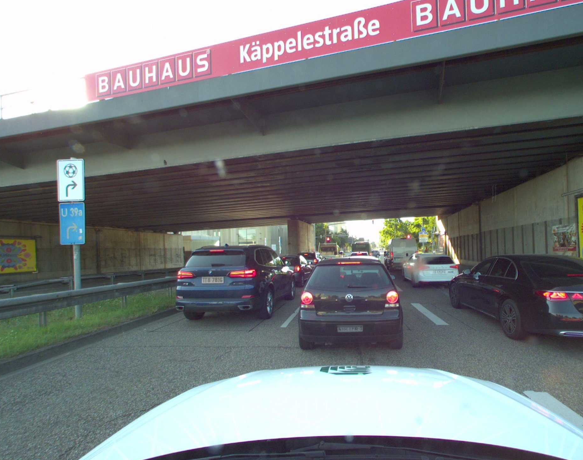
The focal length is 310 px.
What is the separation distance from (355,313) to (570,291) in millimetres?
3136

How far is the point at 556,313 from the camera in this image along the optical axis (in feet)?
12.4

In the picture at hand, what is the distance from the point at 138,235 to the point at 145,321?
34490 mm

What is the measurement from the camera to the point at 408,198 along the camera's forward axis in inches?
821

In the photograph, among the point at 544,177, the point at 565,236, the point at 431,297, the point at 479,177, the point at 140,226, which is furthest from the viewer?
the point at 140,226

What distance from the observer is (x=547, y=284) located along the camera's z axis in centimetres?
402

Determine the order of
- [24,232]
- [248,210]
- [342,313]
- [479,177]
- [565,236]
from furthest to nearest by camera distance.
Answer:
[24,232] → [248,210] → [479,177] → [565,236] → [342,313]

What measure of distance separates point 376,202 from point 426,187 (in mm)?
5507

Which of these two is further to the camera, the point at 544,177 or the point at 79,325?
the point at 544,177

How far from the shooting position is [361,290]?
433 cm

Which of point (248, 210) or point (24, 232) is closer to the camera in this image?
point (248, 210)

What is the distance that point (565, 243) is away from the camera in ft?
33.9

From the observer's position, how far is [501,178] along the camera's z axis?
49.4ft

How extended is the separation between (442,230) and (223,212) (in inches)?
838

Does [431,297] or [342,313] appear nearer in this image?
[342,313]

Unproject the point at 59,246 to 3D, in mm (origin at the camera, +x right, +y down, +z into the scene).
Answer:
(-19580, 1530, 30149)

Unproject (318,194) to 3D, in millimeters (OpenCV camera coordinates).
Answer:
(1788, -2144, 19193)

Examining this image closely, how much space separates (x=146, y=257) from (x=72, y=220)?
34.0 feet

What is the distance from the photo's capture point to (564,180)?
10516 mm

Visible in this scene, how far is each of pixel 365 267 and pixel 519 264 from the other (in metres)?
2.97

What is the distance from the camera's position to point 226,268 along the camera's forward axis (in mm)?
6619

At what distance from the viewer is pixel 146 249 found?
39.9 meters

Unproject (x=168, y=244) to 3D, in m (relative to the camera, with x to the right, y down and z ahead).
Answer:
(-15.76, 1.98, 43.68)
